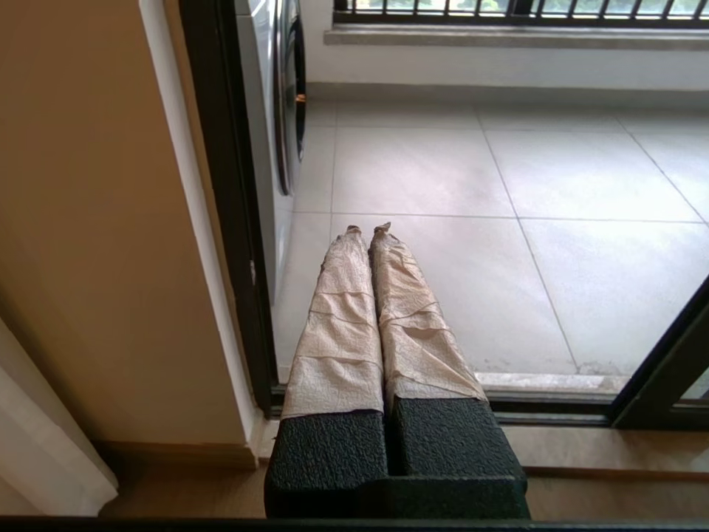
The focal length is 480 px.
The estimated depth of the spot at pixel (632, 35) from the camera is 229 cm.
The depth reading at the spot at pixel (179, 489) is 105 cm.
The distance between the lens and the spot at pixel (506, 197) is 186 cm.
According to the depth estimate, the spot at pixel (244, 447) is 102 cm from the camera.
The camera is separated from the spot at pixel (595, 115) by 228 cm.
